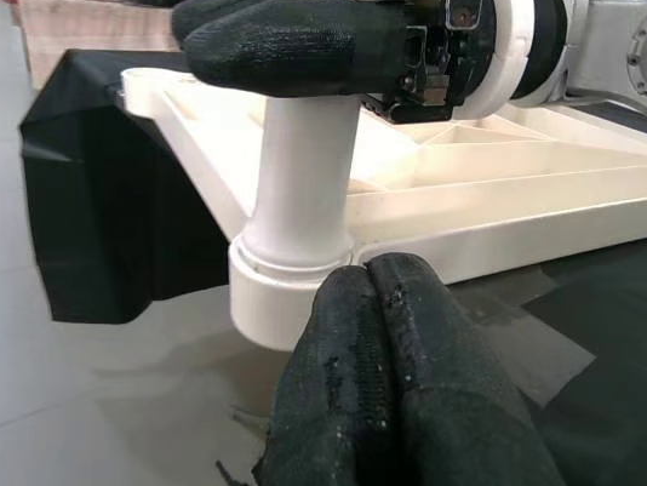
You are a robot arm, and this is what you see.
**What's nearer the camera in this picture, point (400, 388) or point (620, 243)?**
point (400, 388)

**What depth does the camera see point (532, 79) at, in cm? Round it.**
21

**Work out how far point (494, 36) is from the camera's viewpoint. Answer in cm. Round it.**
17

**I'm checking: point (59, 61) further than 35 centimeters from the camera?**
Yes.

